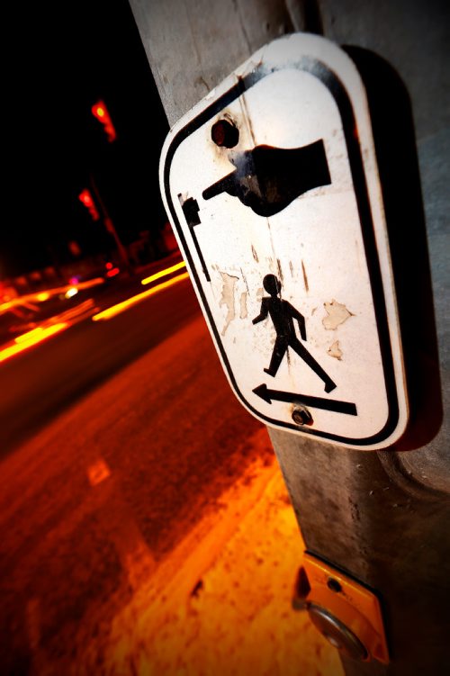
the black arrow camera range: 20.6 cm
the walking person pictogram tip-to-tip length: 6.6 cm
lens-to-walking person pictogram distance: 20.0 cm
